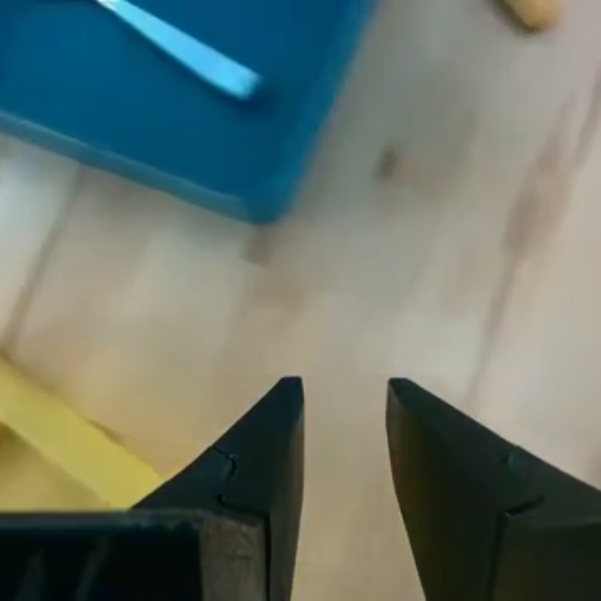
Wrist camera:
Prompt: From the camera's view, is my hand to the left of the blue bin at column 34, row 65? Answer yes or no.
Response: no

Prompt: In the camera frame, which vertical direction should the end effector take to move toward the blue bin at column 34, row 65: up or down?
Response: up

